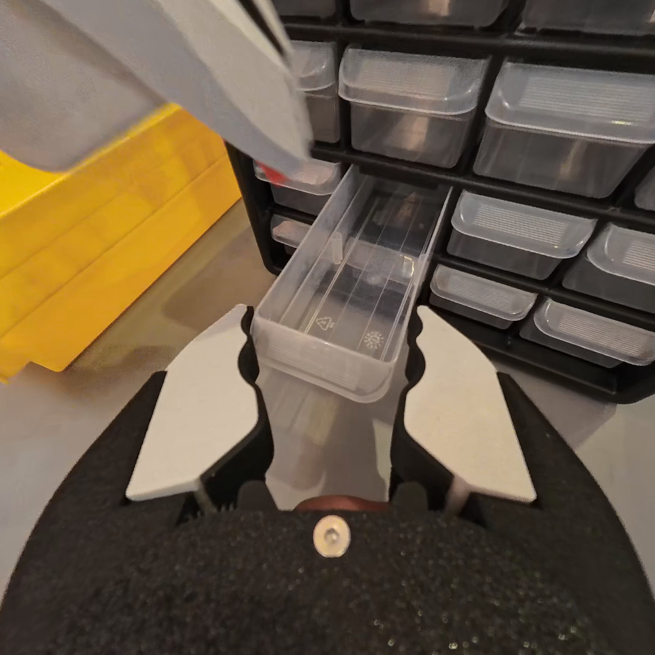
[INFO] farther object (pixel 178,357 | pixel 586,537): Pixel 178,357
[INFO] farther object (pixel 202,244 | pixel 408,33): Pixel 202,244
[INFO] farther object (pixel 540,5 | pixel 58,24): Pixel 540,5
